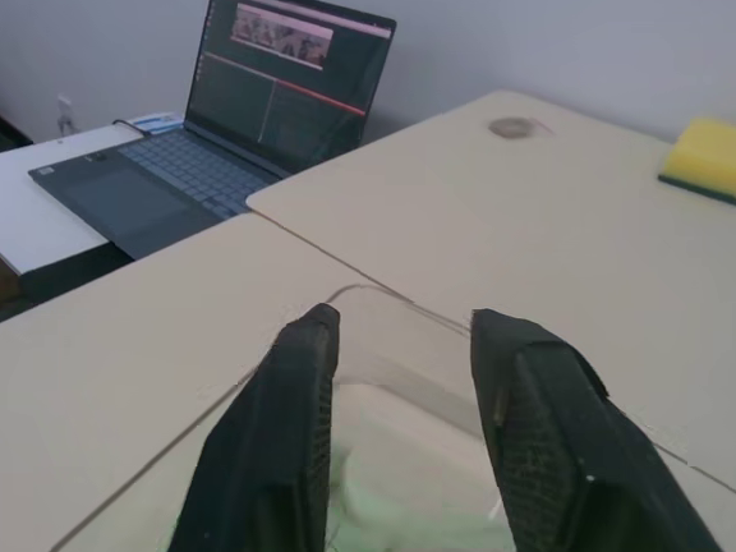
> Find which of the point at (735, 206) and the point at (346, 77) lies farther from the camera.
the point at (346, 77)
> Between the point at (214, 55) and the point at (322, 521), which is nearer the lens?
the point at (322, 521)
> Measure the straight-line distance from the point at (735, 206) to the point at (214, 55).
approx. 76 cm
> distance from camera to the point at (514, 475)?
approx. 8 cm
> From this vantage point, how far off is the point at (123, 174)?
approx. 74 cm
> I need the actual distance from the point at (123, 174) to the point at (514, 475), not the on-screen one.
approx. 78 cm
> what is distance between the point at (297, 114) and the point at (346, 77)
approx. 11 cm
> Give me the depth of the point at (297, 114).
approx. 78 cm
